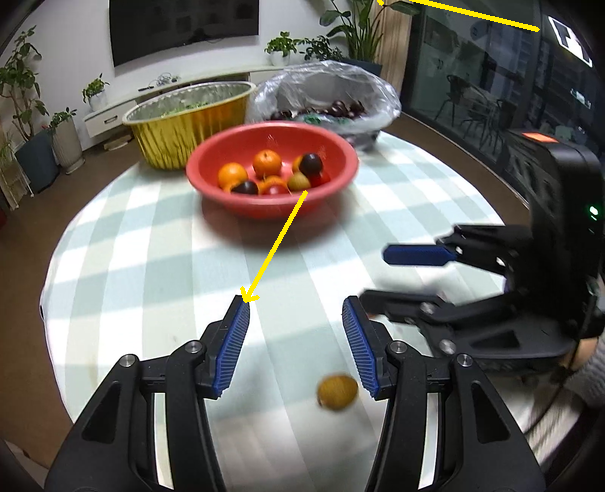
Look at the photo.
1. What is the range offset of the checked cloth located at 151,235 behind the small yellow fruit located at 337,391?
approximately 4.4 inches
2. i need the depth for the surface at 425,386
approximately 2.1 inches
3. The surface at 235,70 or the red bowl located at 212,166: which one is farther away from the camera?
the surface at 235,70
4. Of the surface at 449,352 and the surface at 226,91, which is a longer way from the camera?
the surface at 226,91
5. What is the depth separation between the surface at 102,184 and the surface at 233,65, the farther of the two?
approximately 20.7 inches
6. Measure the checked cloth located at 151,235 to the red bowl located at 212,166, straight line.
approximately 4.5 inches
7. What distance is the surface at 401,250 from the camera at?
approximately 6.6 inches
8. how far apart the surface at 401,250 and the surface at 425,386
approximately 5.1 inches
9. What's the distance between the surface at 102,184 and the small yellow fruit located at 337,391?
approximately 70.2 inches
